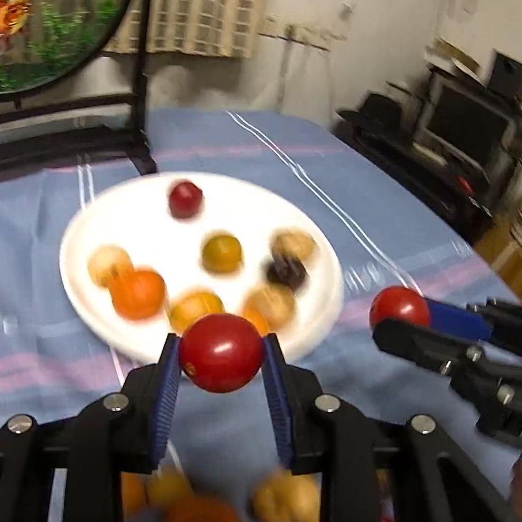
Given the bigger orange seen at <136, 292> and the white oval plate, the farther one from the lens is the white oval plate.
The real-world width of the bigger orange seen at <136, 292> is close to 1.7 inches.
